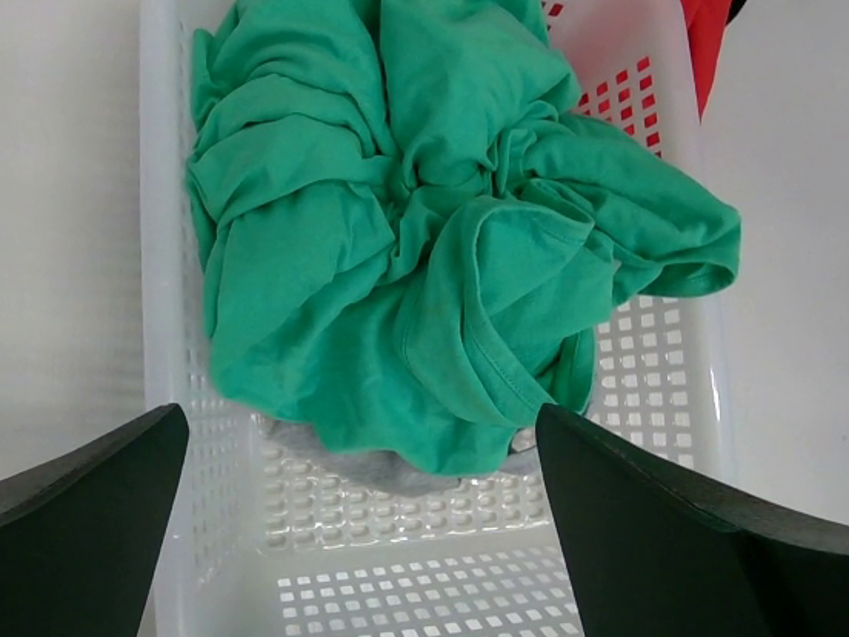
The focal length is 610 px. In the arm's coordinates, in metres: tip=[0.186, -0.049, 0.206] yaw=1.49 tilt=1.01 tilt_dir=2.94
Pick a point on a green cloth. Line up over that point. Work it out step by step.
Green cloth: pixel (422, 236)
Spot straight below the gripper: (299, 414)
Offset right in the image ~ 0.046 m
Offset up in the image ~ 0.077 m
Image right, in the arm's axes = (cos(yaw), sin(yaw)) = (cos(1.49), sin(1.49)) = (0.081, 0.997)
Image up, in the arm's axes = (-sin(yaw), cos(yaw)) = (-0.997, 0.081)
Move = offset right * image right + offset up * image up = 0.046 * (0.081, 0.997) + 0.077 * (-0.997, 0.081) = (-0.073, 0.052) m
Target = tip + move = (0.186, -0.049) + (-0.073, 0.052) = (0.113, 0.003) m
Distance to move = sqrt((-0.073)**2 + 0.052**2) = 0.090 m
Already lined up (within 0.02 m)? 0.090 >= 0.02, so no
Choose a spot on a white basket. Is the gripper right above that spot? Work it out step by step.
White basket: pixel (309, 586)
Spot straight below the gripper: (299, 414)
Offset right in the image ~ 0.007 m
Offset up in the image ~ -0.091 m
Image right, in the arm's axes = (cos(yaw), sin(yaw)) = (cos(1.49), sin(1.49)) = (0.081, 0.997)
Image up, in the arm's axes = (-sin(yaw), cos(yaw)) = (-0.997, 0.081)
Move = offset right * image right + offset up * image up = 0.007 * (0.081, 0.997) + (-0.091) * (-0.997, 0.081) = (0.091, 0.000) m
Target = tip + move = (0.186, -0.049) + (0.091, 0.000) = (0.277, -0.049) m
Distance to move = sqrt(0.091**2 + 0.000**2) = 0.091 m
Lined up (within 0.02 m)? 0.091 >= 0.02, so no
